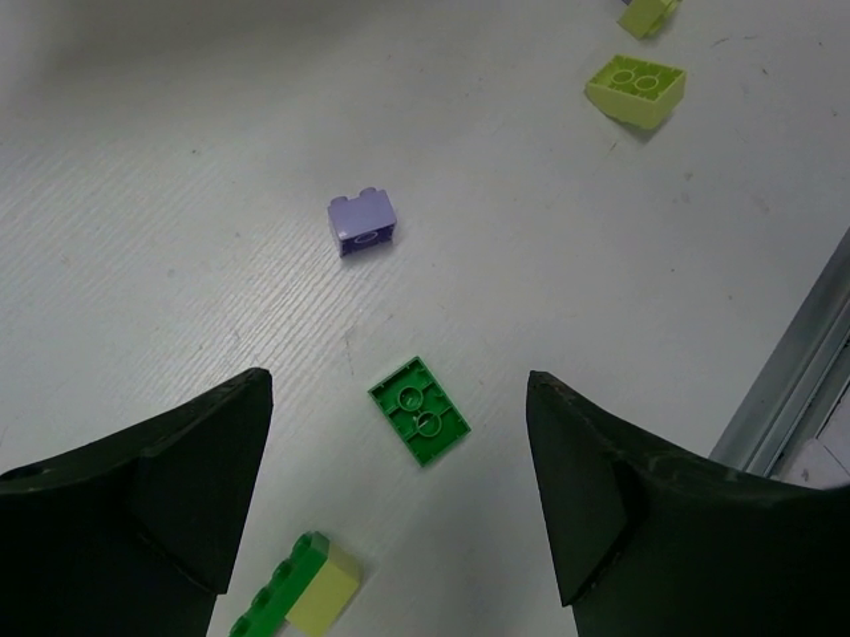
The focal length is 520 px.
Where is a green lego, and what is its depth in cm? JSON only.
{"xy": [415, 404], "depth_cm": 27.2}
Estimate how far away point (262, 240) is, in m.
0.29
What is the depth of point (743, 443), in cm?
30.8
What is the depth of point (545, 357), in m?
0.30
